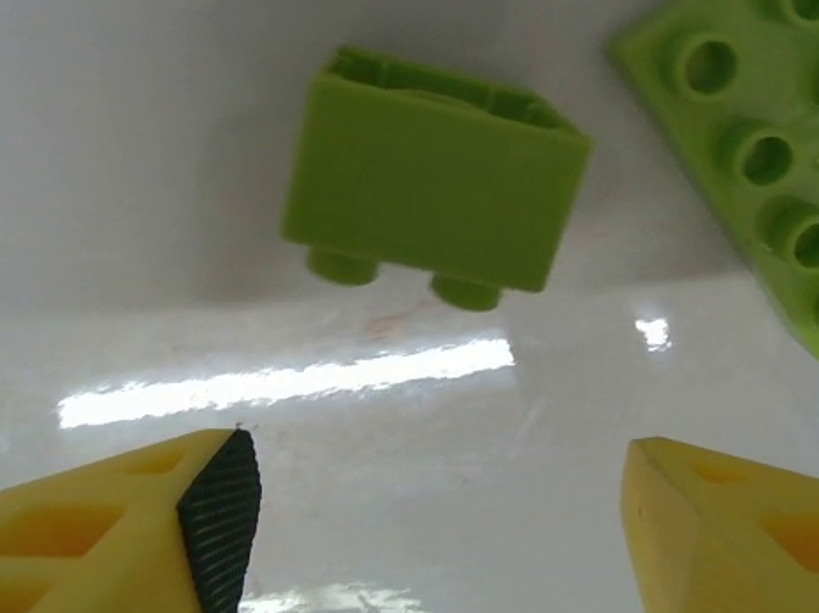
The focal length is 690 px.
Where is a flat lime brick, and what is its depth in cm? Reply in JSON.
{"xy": [805, 130], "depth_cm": 9.8}
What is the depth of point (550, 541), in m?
0.133
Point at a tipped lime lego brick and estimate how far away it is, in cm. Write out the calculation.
Position in the image: (431, 174)
Edge pixels: (297, 152), (567, 219)
Span in pixels = √((567 − 297)² + (219 − 152)²) = 278 px
Real span ≈ 3.1 cm
Depth = focal length × real span ÷ span in pixels = 690 × 3.1 ÷ 278 = 7.7 cm
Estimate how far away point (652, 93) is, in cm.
9.6
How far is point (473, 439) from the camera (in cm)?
12.4
